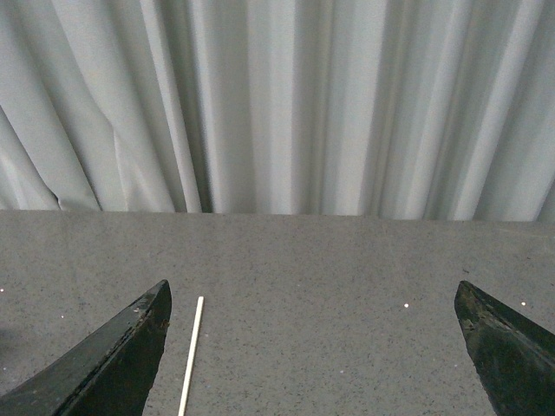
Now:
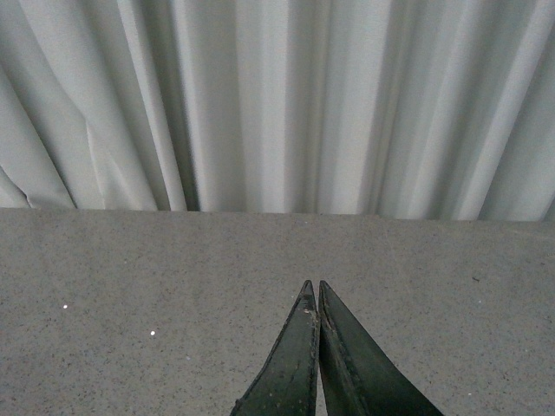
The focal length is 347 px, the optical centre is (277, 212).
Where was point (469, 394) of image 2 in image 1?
[455, 366]
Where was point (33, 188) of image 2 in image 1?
[64, 192]
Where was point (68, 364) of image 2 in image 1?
hidden
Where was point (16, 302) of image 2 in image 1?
[54, 289]
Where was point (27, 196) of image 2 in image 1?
[58, 199]
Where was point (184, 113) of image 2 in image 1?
[201, 123]
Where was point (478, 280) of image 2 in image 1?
[468, 272]
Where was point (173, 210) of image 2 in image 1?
[189, 212]
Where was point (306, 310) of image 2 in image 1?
on the gripper
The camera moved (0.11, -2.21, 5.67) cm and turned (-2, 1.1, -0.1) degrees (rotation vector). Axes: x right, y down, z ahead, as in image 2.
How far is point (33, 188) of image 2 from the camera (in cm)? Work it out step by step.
Same point in image 1: (64, 192)
Lens distortion: small
Without the rotation = (64, 192) rotated by (2, -1.1, 0.1) degrees = (54, 179)
Parallax in x = 54 - 33 = 21 px
Pixels from centre = 54 - 277 = -223 px
Depth = (focal length × move right - pixels from centre × move ahead) / parallax = (347 × 0.11 - (-223) × 5.67) / 21 = (38.17 - (-1264.41)) / 21 = 1302.58 / 21 = 62.0 cm
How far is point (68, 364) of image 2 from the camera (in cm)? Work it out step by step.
Same point in image 1: hidden, so can't triangulate
Estimated depth ≈ 37.5 cm
